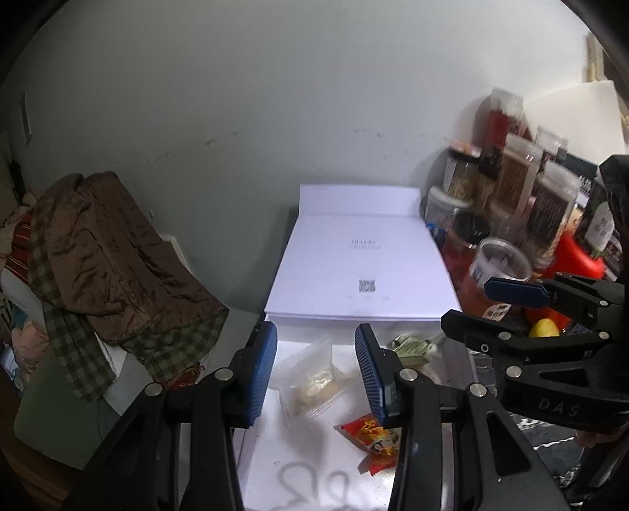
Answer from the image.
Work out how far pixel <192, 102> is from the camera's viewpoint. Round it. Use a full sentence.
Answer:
Along the camera's viewing axis, pixel <192, 102> is 37 centimetres out.
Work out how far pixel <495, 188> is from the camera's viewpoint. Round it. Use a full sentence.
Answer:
Along the camera's viewing axis, pixel <495, 188> is 26 centimetres out.
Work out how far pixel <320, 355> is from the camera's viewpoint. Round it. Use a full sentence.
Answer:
Along the camera's viewing axis, pixel <320, 355> is 25 centimetres out.
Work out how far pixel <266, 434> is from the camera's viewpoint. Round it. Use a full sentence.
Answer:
Along the camera's viewing axis, pixel <266, 434> is 20 centimetres out.
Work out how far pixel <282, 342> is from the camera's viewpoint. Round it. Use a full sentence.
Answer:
Along the camera's viewing axis, pixel <282, 342> is 29 centimetres out.
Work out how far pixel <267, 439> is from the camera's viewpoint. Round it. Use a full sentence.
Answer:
Along the camera's viewing axis, pixel <267, 439> is 20 centimetres out.
